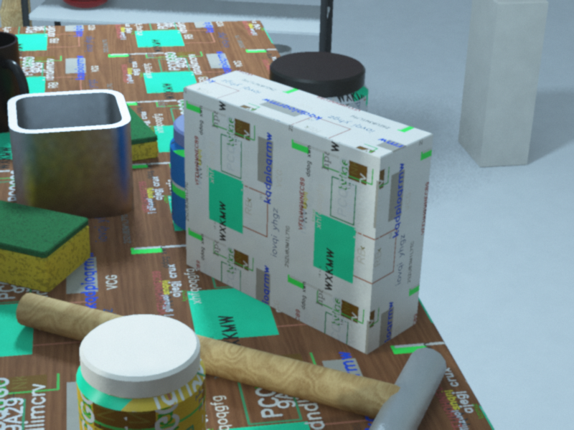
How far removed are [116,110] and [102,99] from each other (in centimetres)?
2.0

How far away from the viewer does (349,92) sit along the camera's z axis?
0.889 meters

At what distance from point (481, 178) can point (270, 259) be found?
7.678 ft

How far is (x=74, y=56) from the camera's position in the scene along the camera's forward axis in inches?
55.23

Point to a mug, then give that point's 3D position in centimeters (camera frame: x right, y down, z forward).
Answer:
(10, 76), at (-29.4, -14.7, 114.6)

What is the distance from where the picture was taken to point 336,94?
88.3 centimetres

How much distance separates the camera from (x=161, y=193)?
1.035 metres

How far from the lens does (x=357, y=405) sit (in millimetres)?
715

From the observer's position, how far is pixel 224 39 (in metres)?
1.490

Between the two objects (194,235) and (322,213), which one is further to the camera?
(194,235)

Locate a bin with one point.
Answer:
[72,155]

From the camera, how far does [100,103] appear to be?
3.399 ft

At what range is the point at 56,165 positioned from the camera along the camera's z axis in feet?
3.125

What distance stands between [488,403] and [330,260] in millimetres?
1424

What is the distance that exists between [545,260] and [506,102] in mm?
609

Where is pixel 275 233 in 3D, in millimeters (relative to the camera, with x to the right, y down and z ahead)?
(-9, 14, 820)

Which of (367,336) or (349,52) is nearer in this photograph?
(367,336)

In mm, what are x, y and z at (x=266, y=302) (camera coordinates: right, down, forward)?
(-16, 69, 853)
